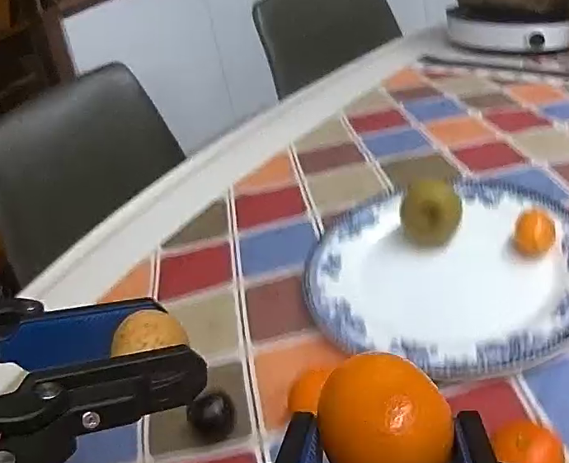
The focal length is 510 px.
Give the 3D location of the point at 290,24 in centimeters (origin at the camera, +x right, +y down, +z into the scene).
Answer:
(-0.2, -41.9, 97.3)

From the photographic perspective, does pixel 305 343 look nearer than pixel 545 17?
Yes

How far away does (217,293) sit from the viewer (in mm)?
403

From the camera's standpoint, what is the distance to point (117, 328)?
0.491 ft

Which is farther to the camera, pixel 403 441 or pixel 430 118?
pixel 430 118

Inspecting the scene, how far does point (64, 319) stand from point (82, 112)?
84.6 cm

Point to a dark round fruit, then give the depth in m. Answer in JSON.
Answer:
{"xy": [213, 411], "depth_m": 0.277}

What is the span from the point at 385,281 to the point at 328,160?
8.91 inches

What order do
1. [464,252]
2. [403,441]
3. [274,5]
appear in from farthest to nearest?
[274,5]
[464,252]
[403,441]

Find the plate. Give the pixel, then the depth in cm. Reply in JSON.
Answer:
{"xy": [444, 312], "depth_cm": 32.1}

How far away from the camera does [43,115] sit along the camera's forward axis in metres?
0.864

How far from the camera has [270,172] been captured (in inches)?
21.98

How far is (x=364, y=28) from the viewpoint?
3.483 ft

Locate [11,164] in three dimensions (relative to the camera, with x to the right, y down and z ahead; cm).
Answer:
(-50.1, -13.1, 82.6)

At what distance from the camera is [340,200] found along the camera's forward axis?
1.562 feet

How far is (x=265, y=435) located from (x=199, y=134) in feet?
3.554

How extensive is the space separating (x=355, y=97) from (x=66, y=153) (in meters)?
0.534

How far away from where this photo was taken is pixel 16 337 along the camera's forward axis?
0.146 m

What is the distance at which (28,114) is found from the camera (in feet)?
2.791

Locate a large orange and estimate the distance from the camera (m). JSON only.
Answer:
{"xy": [386, 425], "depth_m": 0.098}
